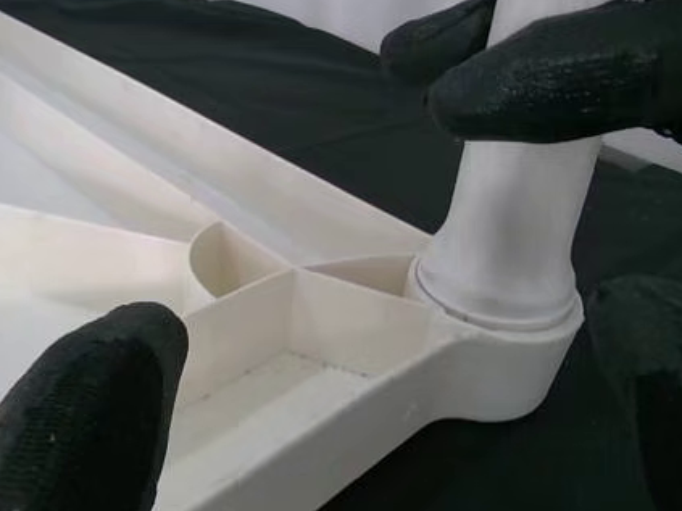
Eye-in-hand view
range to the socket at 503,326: 20.6 cm
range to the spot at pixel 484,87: 13.7 cm
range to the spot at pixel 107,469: 7.1 cm
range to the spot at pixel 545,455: 21.8 cm
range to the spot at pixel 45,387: 7.1 cm
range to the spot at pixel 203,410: 20.0 cm
